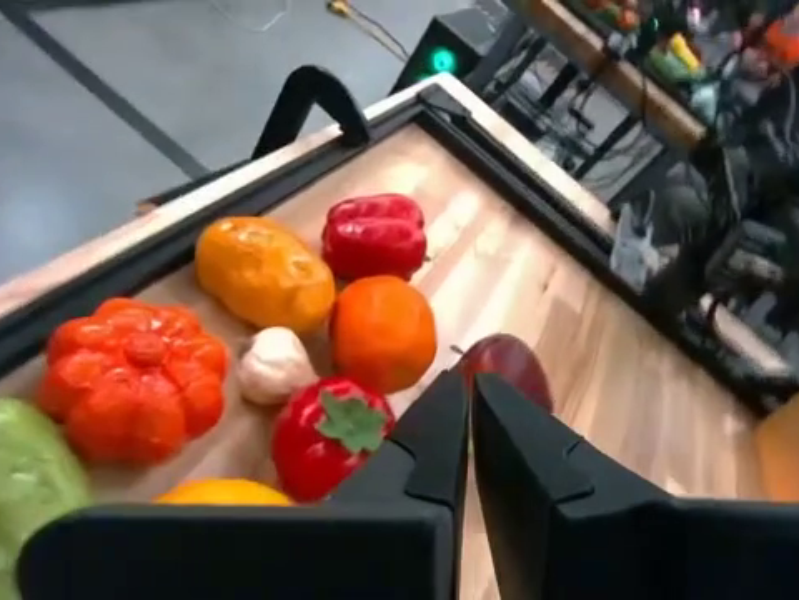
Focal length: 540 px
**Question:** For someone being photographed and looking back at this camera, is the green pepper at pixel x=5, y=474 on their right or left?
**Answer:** right

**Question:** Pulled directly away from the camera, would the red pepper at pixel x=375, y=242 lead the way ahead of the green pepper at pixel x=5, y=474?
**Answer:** yes

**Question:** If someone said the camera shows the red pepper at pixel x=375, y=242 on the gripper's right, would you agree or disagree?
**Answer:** disagree

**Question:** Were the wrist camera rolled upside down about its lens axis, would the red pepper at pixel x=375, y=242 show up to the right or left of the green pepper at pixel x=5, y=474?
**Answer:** left

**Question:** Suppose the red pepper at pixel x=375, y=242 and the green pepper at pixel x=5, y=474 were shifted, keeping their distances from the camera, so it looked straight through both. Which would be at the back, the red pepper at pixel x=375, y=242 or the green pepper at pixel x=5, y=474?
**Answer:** the red pepper

